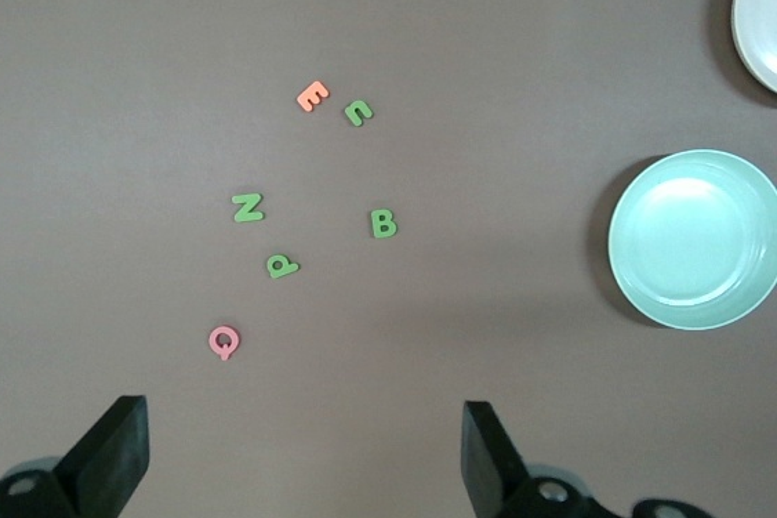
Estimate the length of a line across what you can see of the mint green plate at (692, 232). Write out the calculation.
Actual size ≈ 19.7 cm
Edge pixels: (692, 151), (692, 329)
Size in the image = 329 - 151 = 178 px
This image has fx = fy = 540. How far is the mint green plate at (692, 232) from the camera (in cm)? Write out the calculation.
Distance from the camera = focal length × actual size / size in the image = 540 × 19.7 / 178 = 59.8 cm
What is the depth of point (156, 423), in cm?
61.7
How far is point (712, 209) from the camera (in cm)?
59.6
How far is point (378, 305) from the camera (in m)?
0.609
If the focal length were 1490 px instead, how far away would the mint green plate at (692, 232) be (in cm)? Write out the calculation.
Distance from the camera = focal length × actual size / size in the image = 1490 × 19.7 / 178 = 164.9 cm
